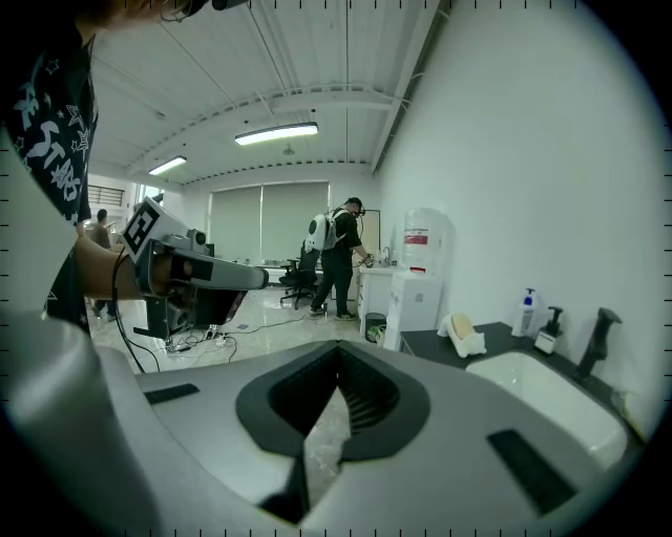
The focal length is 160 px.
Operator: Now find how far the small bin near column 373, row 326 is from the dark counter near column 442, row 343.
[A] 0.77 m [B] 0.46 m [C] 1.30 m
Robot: C
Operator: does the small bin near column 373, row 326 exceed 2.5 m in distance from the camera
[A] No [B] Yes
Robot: A
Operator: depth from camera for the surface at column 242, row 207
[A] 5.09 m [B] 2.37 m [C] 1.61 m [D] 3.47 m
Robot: D
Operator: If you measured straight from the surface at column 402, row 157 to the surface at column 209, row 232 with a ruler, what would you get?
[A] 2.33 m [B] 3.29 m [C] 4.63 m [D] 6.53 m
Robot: C
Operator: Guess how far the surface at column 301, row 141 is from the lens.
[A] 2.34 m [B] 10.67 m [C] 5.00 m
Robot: A
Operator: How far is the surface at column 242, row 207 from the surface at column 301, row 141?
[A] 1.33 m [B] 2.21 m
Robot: B
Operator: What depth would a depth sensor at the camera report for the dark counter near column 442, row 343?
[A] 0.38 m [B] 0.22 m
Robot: A
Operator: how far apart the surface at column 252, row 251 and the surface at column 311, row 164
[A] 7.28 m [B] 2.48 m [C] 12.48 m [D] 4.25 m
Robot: B
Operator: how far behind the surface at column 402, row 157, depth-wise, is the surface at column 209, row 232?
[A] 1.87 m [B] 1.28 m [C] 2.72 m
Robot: A
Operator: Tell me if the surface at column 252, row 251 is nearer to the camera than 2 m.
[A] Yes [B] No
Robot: B
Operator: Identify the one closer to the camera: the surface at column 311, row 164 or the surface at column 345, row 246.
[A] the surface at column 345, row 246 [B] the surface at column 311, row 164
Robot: A
